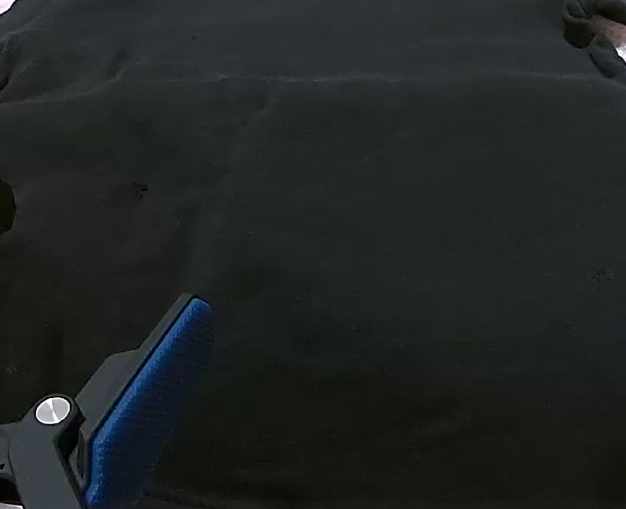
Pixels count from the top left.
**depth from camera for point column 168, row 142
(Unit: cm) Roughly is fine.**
approximately 23 cm

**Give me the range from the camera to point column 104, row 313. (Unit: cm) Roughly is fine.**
approximately 19 cm

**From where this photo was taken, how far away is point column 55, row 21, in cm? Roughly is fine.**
approximately 34 cm

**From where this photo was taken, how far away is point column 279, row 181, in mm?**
approximately 205 mm

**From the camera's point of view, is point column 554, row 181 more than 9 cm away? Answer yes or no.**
yes

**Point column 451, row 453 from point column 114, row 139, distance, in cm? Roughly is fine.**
approximately 20 cm

